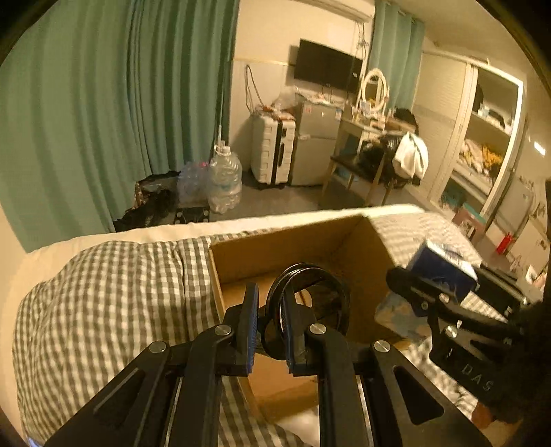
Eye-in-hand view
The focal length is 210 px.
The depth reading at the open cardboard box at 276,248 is 264 mm.
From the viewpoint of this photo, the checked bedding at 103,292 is 229 mm away.
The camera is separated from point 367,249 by 282 mm.
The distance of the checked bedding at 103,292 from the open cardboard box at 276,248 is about 265 mm.
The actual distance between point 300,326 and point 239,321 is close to 26 mm.
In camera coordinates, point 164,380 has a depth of 52 mm.
